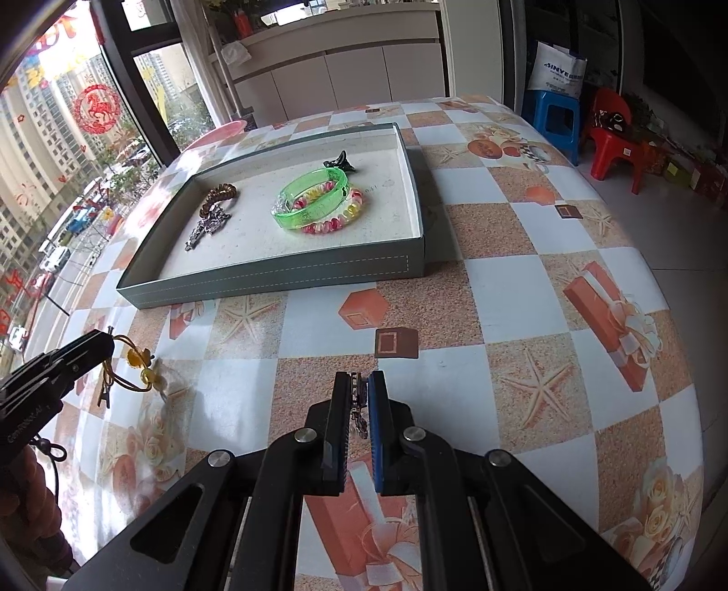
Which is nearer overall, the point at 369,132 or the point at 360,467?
the point at 360,467

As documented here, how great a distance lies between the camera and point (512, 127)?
0.966 feet

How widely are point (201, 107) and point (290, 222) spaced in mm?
1643

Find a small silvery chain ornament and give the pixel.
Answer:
(360, 409)

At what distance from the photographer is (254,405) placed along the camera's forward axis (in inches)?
6.21

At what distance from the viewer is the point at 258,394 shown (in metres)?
0.162

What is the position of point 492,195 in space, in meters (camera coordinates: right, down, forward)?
(0.126, -0.107, 0.222)

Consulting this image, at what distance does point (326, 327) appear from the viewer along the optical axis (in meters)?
0.179

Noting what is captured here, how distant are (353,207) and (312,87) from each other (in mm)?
1399

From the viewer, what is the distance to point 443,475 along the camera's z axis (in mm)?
57

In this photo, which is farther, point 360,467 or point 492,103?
point 492,103

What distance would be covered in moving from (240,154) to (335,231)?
1.072 ft

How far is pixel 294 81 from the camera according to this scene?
1.056 metres

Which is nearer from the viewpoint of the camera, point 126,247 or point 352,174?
point 352,174

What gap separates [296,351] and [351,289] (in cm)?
5.6

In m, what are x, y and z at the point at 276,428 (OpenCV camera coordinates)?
(-0.046, 0.068, 0.148)

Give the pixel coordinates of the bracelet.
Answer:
(136, 364)

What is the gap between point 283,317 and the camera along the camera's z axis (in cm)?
19.0

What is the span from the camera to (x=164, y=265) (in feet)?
0.860
